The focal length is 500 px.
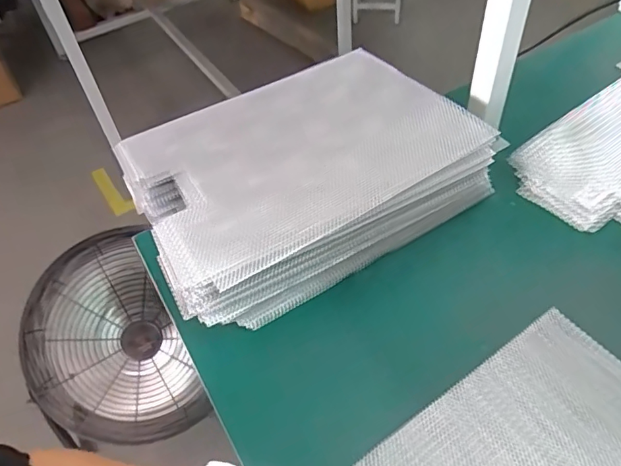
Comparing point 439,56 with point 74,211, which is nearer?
point 74,211

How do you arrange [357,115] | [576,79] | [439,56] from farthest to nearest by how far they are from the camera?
[439,56] → [576,79] → [357,115]

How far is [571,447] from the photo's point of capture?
1.342 feet

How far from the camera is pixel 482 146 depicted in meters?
0.510

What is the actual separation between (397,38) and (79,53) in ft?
4.643

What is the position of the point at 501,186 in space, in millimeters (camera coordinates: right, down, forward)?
(227, -55, 599)

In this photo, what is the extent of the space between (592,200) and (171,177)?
1.506 feet

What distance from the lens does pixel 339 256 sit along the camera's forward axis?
1.649 feet

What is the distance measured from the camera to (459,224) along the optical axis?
571mm

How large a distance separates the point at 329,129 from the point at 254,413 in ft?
1.001

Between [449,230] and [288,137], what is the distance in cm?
20.8

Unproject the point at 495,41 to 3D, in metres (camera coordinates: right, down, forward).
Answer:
(0.196, -0.203, 0.534)

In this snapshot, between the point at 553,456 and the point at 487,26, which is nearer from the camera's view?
the point at 553,456

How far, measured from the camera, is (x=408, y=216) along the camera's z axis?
0.513 metres

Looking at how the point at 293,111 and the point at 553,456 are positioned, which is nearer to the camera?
the point at 553,456

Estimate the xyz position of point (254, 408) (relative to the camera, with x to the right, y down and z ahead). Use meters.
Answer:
(-0.055, 0.172, 0.491)

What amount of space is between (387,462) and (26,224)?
1807 mm

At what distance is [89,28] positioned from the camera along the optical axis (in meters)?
2.273

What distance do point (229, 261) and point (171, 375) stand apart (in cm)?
68.7

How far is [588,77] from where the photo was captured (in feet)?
2.389

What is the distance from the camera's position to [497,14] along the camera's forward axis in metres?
0.514

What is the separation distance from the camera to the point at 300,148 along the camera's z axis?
531mm

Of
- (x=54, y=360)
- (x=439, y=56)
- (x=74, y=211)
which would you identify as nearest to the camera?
(x=54, y=360)
